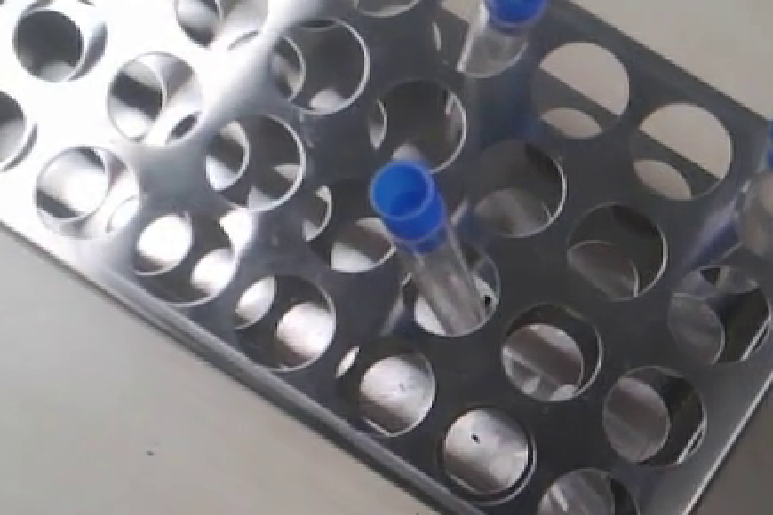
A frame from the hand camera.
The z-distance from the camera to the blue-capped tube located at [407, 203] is 0.155 m.
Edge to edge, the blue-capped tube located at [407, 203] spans 0.011 m.
